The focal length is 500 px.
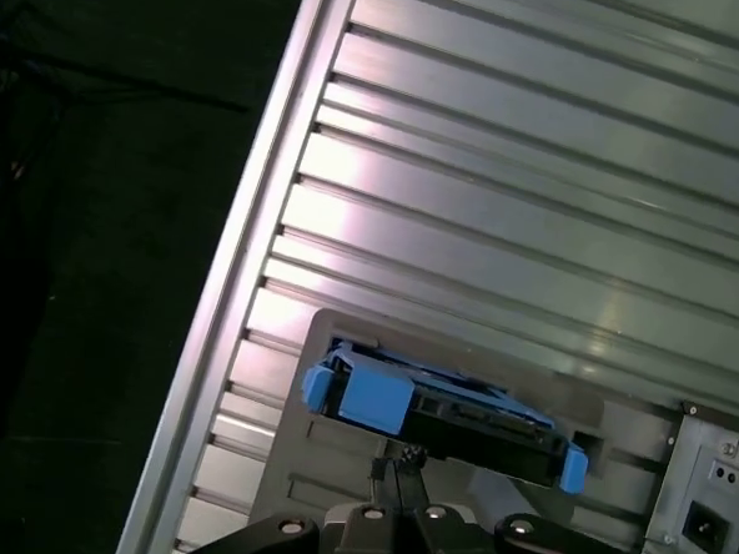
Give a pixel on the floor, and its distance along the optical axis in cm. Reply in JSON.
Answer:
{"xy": [90, 291], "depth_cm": 115.0}

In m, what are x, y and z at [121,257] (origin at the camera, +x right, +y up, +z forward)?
(-0.585, 0.046, 1.155)

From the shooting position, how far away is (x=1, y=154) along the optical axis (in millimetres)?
985

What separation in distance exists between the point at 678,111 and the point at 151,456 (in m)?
0.459

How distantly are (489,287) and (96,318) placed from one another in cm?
107.7

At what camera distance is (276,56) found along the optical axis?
116.7 cm

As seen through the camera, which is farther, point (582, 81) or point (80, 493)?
point (80, 493)

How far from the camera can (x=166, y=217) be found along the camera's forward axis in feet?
3.796

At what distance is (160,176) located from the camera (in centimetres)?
116.3

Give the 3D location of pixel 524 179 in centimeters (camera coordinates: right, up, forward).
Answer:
(11.4, 7.2, 36.2)

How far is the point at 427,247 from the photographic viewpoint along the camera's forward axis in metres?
0.360

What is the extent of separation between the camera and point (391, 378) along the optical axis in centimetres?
19.8

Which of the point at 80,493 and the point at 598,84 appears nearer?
the point at 598,84

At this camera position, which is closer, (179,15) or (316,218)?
(316,218)

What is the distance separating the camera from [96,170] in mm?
1165

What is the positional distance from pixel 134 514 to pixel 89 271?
3.163 ft

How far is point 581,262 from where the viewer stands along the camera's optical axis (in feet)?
1.183

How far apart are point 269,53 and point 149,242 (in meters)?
0.531
